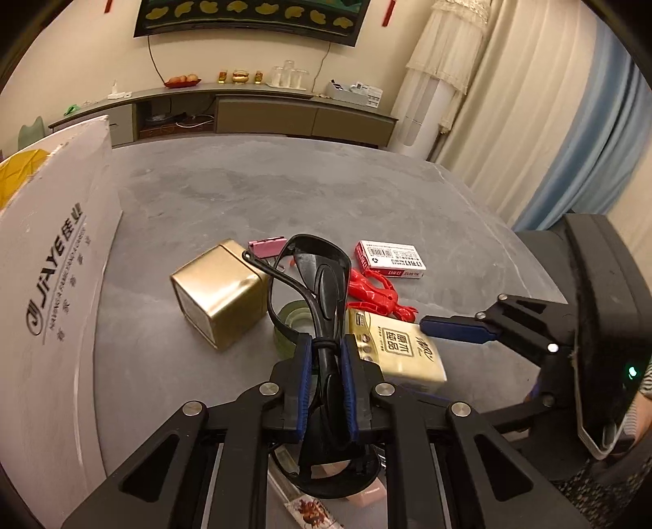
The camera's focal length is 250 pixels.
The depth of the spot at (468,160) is 141.2 cm.
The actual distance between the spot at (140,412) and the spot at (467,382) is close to 24.2 cm.
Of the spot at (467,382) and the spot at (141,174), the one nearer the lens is the spot at (467,382).
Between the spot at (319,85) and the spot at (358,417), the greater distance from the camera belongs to the spot at (319,85).
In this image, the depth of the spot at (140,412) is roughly 10.2 cm.
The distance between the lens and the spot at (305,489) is 8.2 cm.
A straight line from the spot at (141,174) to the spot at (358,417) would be 36.9 cm long.
